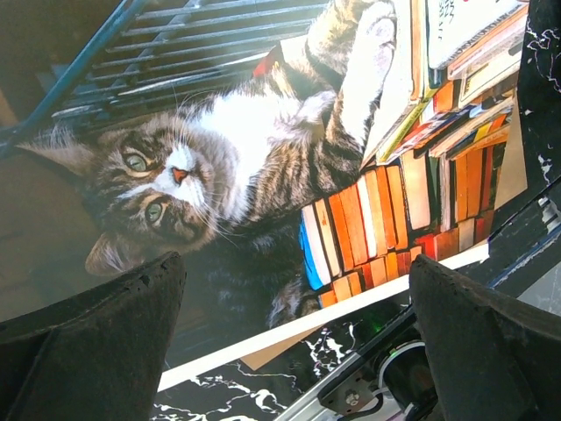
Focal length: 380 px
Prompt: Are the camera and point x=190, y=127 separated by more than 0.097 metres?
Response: Yes.

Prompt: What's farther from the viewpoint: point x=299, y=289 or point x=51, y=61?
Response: point x=299, y=289

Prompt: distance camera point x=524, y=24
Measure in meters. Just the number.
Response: 0.250

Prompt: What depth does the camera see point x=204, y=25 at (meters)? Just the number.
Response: 0.198

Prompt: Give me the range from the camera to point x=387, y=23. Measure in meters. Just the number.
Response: 0.224

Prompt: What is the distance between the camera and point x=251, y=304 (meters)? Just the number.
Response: 0.306

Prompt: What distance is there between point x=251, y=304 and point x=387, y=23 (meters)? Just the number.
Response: 0.223

